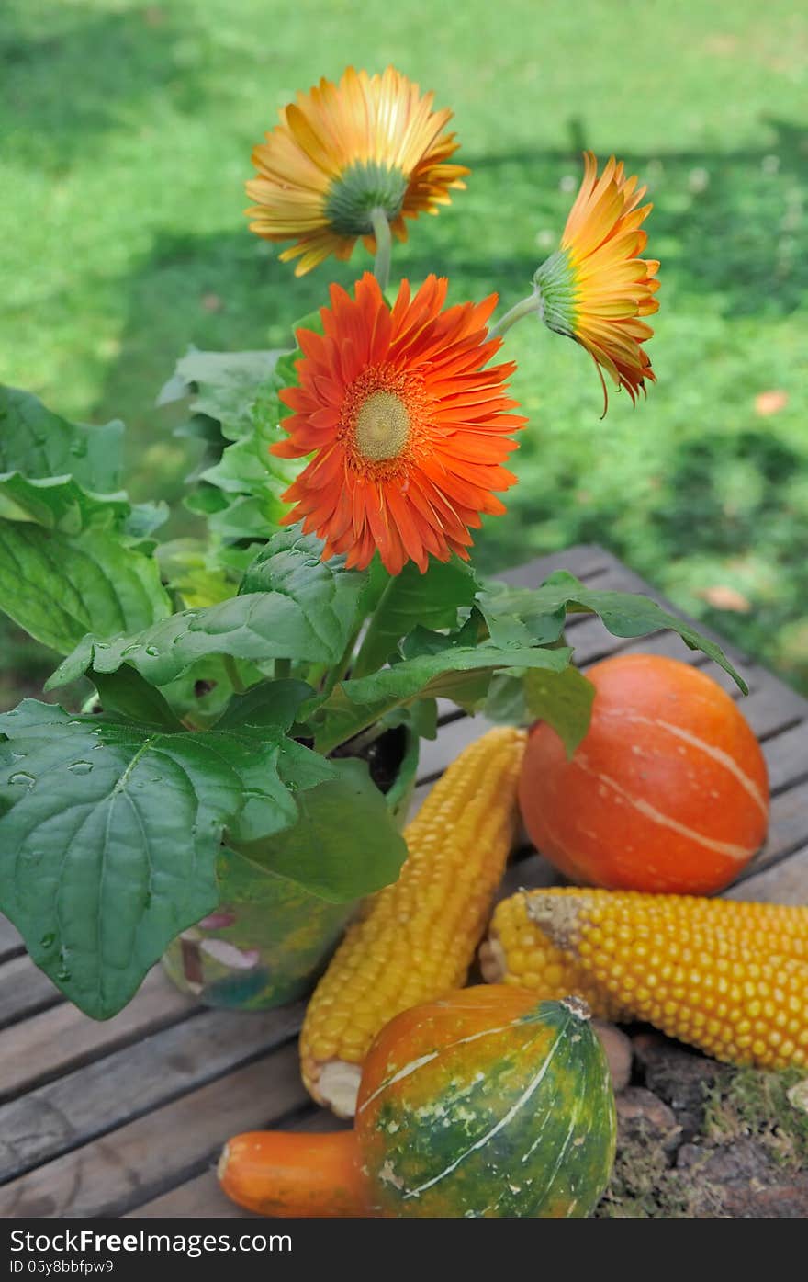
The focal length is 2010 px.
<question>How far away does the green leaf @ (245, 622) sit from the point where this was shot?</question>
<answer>Depth: 623 millimetres.</answer>
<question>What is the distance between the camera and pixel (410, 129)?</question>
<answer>Depth: 677 millimetres.</answer>
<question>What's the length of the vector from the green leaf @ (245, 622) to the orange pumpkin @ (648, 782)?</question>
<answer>That's roughly 227 millimetres.</answer>
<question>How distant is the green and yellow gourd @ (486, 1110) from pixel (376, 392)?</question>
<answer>Somewhere around 241 millimetres.</answer>
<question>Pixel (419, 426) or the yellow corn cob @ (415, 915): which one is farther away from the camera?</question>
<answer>The yellow corn cob @ (415, 915) is further away.</answer>
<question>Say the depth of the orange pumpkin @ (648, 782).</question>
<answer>Estimated at 786 millimetres.</answer>
